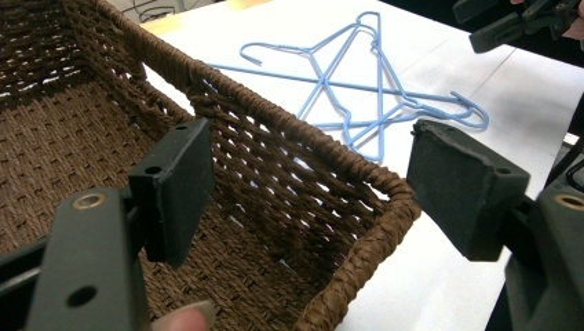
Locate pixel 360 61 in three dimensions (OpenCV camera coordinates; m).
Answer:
(0.098, -0.150, 0.428)

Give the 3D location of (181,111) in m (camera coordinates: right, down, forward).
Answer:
(-0.084, -0.042, 0.227)

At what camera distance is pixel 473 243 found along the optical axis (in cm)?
8.3

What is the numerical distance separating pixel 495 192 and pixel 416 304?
0.512ft

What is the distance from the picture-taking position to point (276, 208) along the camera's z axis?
0.18 m

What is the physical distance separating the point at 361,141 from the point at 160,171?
259 millimetres

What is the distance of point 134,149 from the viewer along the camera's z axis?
0.27m

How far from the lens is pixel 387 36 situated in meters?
0.49

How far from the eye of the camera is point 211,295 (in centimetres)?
19.2

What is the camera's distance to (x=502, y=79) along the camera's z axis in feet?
1.38

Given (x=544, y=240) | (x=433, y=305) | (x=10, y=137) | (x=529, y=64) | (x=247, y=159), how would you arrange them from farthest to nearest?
1. (x=529, y=64)
2. (x=10, y=137)
3. (x=433, y=305)
4. (x=247, y=159)
5. (x=544, y=240)

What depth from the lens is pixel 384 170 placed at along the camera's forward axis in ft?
0.38

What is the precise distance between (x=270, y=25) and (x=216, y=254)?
40.3 cm

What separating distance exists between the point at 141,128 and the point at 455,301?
0.31m

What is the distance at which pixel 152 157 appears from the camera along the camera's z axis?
84mm

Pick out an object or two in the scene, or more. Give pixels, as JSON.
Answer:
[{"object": "hangers", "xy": [358, 90]}]

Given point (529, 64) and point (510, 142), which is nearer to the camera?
point (510, 142)

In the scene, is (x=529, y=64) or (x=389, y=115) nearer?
(x=389, y=115)
